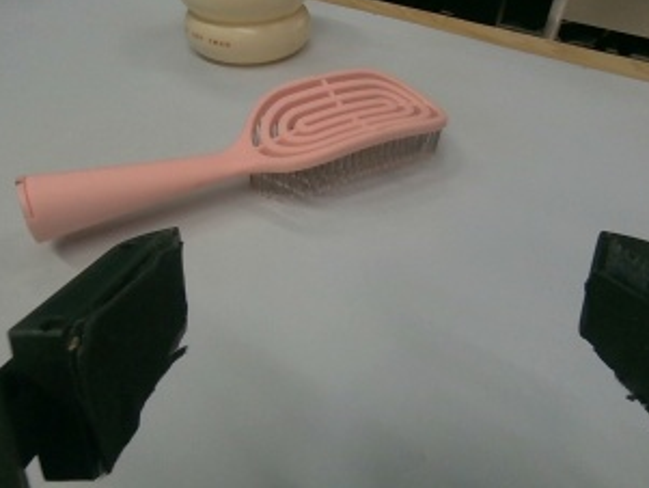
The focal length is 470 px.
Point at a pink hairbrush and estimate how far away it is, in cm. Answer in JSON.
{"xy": [343, 124], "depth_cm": 24.7}
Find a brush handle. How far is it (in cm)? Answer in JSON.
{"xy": [72, 201], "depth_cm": 20.5}
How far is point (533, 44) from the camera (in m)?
0.461
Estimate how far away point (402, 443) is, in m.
0.158
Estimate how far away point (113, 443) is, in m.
0.067
